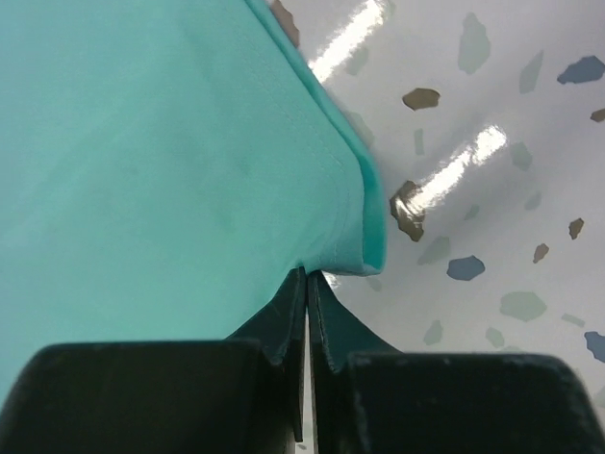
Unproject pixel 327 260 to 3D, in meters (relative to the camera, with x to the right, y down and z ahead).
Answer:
(0.011, 0.015, 0.173)

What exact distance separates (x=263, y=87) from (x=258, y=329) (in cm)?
10.9

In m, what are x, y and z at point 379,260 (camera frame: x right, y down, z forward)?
(0.035, 0.015, 0.172)

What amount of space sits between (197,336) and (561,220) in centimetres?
18.1

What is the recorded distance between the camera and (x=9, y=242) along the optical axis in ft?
0.671

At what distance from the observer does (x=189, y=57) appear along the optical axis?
160 mm

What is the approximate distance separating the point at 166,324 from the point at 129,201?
0.068m

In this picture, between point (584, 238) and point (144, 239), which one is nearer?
point (584, 238)

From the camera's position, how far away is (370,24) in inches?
5.70

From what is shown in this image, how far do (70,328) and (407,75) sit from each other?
0.719ft

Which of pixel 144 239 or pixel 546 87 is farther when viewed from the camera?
pixel 144 239

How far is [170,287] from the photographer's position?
0.195 metres

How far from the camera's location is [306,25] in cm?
14.9

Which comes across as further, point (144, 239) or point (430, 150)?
point (144, 239)

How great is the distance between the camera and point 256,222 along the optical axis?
17.7cm

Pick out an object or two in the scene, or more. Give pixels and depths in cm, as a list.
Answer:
- teal-green t-shirt [169,141]: 17.3 cm

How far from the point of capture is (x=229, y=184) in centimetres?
17.4

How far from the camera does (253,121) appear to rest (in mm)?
163
